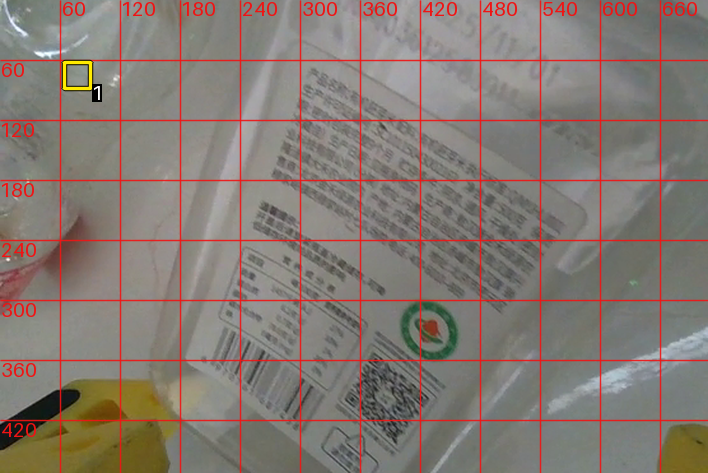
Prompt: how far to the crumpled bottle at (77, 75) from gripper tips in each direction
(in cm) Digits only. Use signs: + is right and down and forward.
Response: -11.9, -5.4, 11.8

